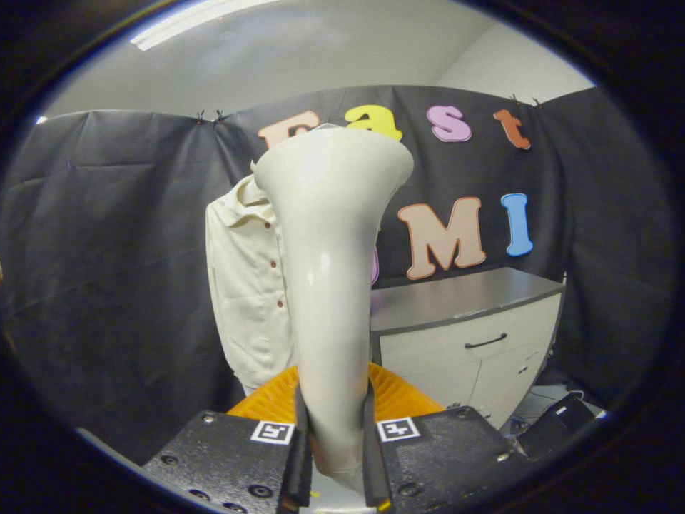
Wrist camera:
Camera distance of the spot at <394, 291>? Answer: Estimated at 70.4 centimetres.
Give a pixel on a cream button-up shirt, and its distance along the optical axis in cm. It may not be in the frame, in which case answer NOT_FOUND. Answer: <244, 285>, 52.7 centimetres
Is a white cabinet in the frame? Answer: yes
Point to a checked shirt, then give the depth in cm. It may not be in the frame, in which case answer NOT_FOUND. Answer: NOT_FOUND
